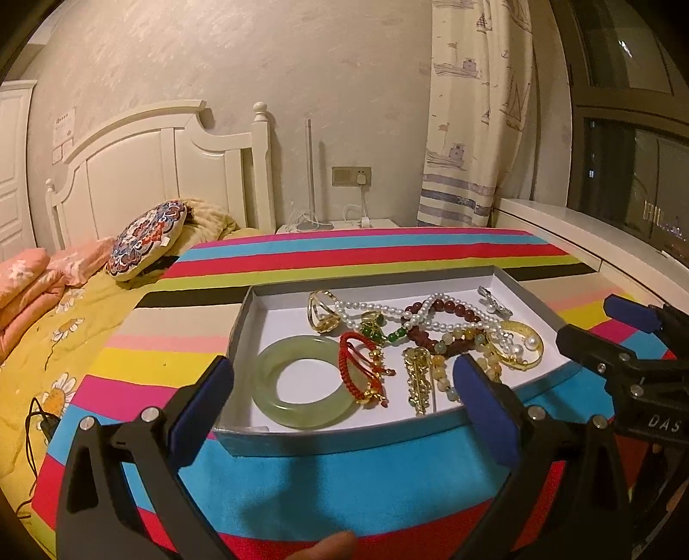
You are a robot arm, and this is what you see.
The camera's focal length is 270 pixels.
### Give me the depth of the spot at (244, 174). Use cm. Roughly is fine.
Maybe 102 cm.

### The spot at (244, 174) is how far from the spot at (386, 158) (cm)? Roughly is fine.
Estimated: 63 cm.

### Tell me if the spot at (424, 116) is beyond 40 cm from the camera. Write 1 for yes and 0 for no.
1

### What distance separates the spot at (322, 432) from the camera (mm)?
I'd estimate 123 mm.

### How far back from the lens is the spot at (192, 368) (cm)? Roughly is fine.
The spot at (192, 368) sits about 20 cm away.

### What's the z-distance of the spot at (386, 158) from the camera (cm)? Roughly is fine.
The spot at (386, 158) sits about 109 cm away.

